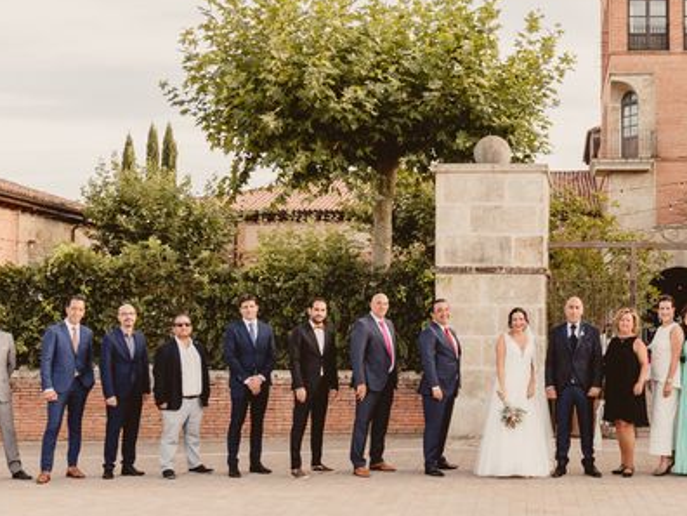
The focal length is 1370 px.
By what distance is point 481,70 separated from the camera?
2072cm

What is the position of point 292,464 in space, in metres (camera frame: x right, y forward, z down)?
(-0.50, 13.54, 2.02)

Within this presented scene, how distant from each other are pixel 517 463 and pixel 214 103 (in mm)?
9859

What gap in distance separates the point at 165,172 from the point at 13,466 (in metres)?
30.0

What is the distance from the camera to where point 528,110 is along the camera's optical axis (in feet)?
69.3

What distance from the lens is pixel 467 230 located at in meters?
16.0

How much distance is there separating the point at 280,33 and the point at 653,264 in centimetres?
2018

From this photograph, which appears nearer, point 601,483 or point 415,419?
point 601,483

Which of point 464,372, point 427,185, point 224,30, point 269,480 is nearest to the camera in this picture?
point 269,480

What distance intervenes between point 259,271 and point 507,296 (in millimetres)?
4391

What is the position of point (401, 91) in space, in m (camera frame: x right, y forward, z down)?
(0.88, 20.64, -2.53)

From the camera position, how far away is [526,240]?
52.1 ft

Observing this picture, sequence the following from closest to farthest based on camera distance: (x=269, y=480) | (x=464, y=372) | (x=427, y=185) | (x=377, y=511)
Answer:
(x=377, y=511), (x=269, y=480), (x=464, y=372), (x=427, y=185)

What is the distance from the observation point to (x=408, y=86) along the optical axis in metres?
20.8

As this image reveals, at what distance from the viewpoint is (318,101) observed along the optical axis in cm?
2018

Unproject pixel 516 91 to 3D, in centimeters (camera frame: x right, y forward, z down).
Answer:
(264, 2079, -255)

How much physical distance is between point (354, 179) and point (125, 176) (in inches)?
803

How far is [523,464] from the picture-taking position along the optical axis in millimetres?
13491

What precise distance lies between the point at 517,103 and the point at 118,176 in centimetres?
2312

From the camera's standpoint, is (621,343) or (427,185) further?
(427,185)

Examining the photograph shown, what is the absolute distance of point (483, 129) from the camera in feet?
68.4

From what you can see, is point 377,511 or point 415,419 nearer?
point 377,511

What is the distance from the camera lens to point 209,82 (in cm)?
2133
